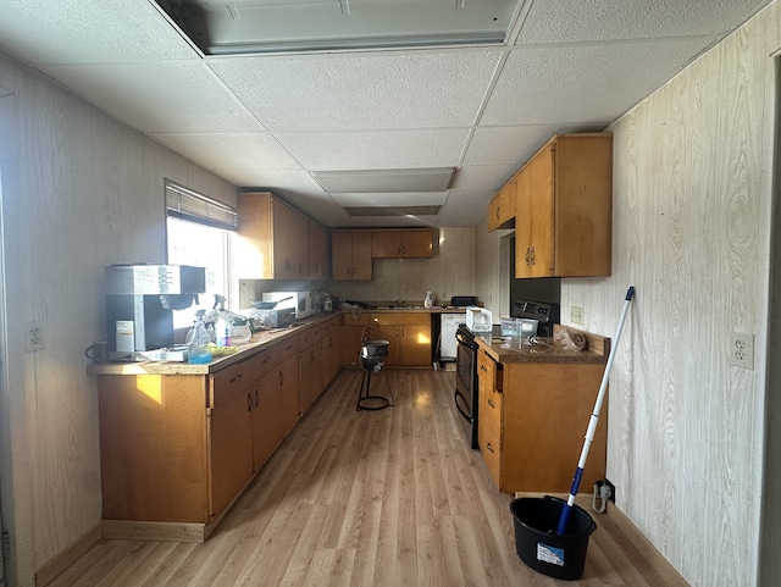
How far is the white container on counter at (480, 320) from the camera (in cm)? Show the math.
Edges: (465, 320), (492, 320)
Actual size ≈ 22.2 cm
Size in pixels = 492 - 465 = 27 px
Focal length ≈ 330 px
Distance from the camera = focal length * actual size / size in pixels = 330 * 22.2 / 27 = 271.3 cm
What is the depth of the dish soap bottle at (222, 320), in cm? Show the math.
Edges: (221, 294), (222, 346)
Actual size ≈ 34.7 cm
Size in pixels = sqrt((222 - 221)^2 + (346 - 294)^2) = 52 px
Distance from the camera = focal length * actual size / size in pixels = 330 * 34.7 / 52 = 220.2 cm
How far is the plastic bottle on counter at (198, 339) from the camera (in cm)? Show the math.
Edges: (199, 309), (199, 363)
Actual size ≈ 30.0 cm
Size in pixels = 363 - 309 = 54 px
Distance from the camera = focal length * actual size / size in pixels = 330 * 30.0 / 54 = 183.3 cm
